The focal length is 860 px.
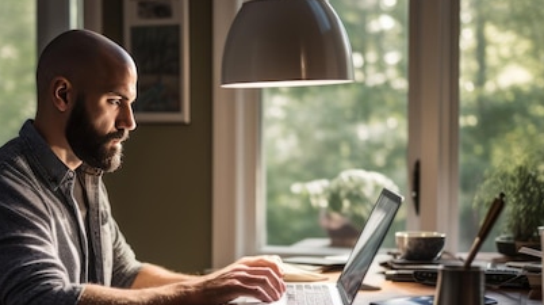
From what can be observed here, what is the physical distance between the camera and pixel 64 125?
80.7 inches

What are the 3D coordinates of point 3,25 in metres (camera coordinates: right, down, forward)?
(-1.23, -0.58, 3.98)

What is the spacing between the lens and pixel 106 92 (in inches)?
81.1

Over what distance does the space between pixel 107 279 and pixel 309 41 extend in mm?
782

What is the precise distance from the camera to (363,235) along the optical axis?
211cm

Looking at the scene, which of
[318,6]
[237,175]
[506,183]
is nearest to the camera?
[318,6]

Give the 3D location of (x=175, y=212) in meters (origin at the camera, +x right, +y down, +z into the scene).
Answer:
(-0.39, 0.24, 3.50)

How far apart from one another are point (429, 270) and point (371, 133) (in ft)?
4.00

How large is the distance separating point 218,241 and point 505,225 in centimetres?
113

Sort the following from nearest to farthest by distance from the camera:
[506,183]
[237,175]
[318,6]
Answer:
[318,6] < [506,183] < [237,175]

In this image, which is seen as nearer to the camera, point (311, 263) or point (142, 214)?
point (311, 263)

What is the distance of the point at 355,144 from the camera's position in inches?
132

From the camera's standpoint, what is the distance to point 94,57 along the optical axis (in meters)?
2.05

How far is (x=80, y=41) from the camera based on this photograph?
6.80 ft

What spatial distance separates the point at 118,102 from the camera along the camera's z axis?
211cm

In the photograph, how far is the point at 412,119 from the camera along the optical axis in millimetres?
3208

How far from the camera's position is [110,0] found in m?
3.58

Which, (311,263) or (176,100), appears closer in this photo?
(311,263)

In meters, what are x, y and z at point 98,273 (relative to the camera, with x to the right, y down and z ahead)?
(-0.42, 0.29, 2.09)

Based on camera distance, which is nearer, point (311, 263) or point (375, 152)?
point (311, 263)

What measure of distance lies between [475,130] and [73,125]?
168 cm

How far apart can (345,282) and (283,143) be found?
151 cm

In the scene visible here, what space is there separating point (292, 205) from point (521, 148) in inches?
35.9
